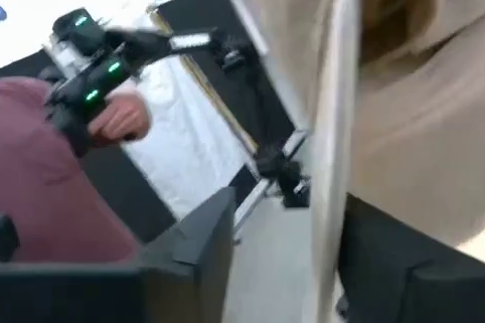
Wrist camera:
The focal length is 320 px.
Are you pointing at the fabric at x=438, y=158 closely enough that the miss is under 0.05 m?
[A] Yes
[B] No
[B]
